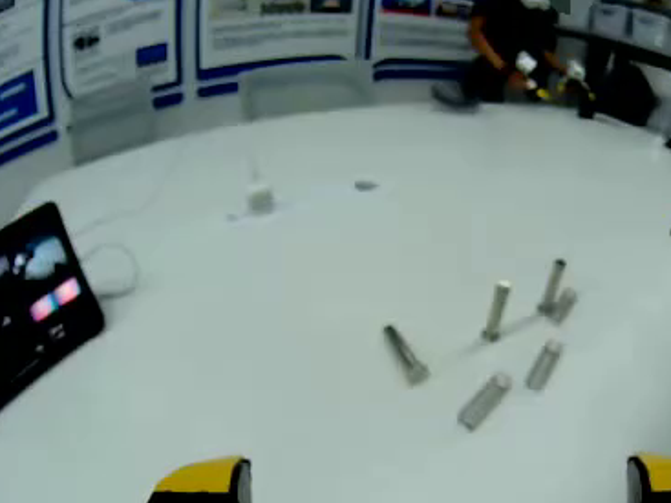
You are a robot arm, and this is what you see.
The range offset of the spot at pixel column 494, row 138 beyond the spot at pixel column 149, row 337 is 54.5 centimetres.
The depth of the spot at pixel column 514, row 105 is 136.8 centimetres.
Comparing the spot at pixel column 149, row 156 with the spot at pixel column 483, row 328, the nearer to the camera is the spot at pixel column 483, row 328.
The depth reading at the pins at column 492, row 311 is 29.5 centimetres.
